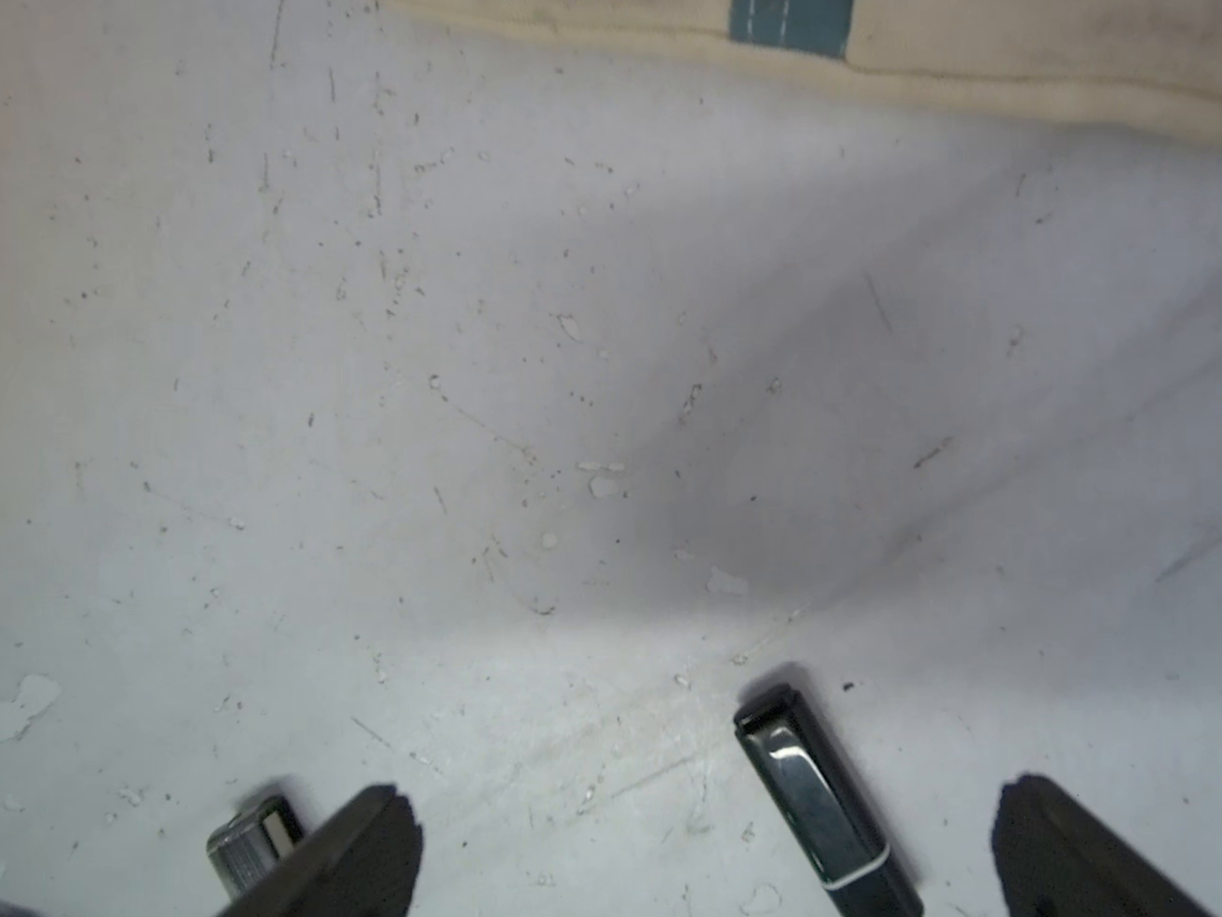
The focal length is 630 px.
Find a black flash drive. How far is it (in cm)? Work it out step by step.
Pixel: (780, 735)
Endpoints: (796, 834), (858, 797)
Span in pixels = √((858 − 796)² + (834 − 797)²) = 72 px
Real span ≈ 1.6 cm
Distance = focal length × real span / span in pixels = 630 × 1.6 / 72 = 14.0 cm
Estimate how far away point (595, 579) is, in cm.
15.1
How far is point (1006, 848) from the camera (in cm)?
9.4
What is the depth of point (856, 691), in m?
0.145
